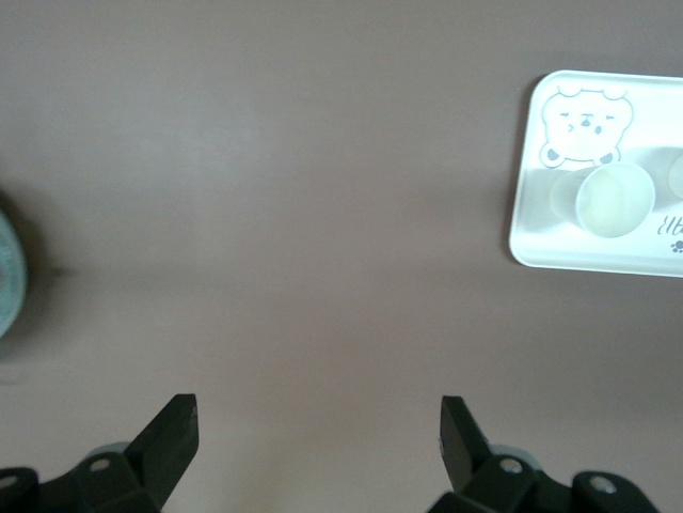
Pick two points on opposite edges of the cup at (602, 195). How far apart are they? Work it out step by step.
Actual span ≈ 7.3 cm
Opposite edges: (596, 167), (611, 237)
Span in the image = √((611 - 596)² + (237 - 167)²) = 72 px
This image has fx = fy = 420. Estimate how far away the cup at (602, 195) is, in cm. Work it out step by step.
Depth = focal length · actual span / span in the image = 420 · 7.3 / 72 = 42.6 cm
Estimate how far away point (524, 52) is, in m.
0.46
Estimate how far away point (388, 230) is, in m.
0.50
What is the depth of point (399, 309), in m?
0.53
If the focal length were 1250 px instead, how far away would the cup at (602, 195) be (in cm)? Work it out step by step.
Depth = focal length · actual span / span in the image = 1250 · 7.3 / 72 = 126.7 cm
